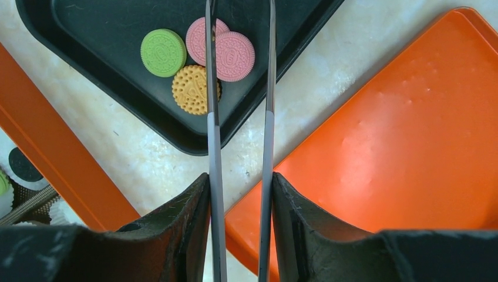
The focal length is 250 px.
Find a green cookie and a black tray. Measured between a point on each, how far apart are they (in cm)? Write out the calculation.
Green cookie: pixel (163, 51), depth ~ 24.5 cm
Black tray: pixel (92, 30), depth ~ 25.6 cm
Offset across the image ~ 8.1 cm
Depth offset = 25.6 - 24.5 = 1.1 cm
Total distance = sqrt(offset across the image**2 + depth offset**2) = sqrt(8.1**2 + 1.1**2) = 8.2 cm
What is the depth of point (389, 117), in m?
0.243
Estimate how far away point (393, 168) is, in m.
0.258
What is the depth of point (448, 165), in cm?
24.9
